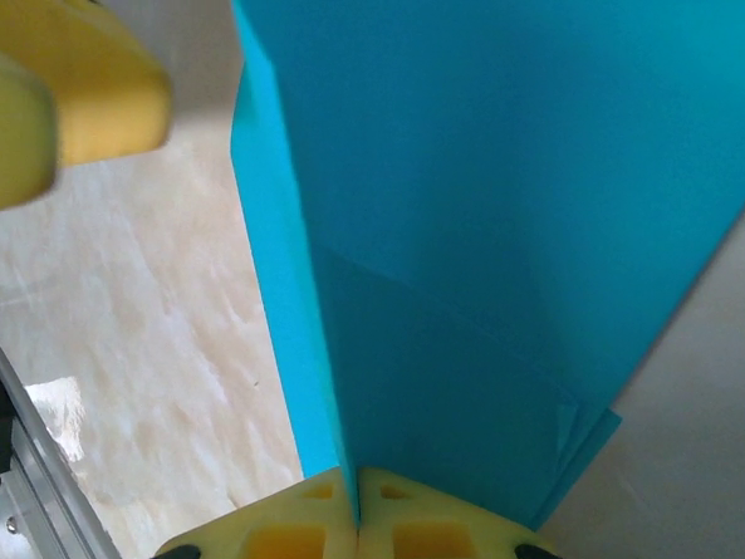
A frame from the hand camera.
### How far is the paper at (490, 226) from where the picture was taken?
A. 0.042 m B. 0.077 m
B.

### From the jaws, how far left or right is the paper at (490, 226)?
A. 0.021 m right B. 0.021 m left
A.

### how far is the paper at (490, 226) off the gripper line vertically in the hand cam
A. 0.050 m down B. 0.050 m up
B.

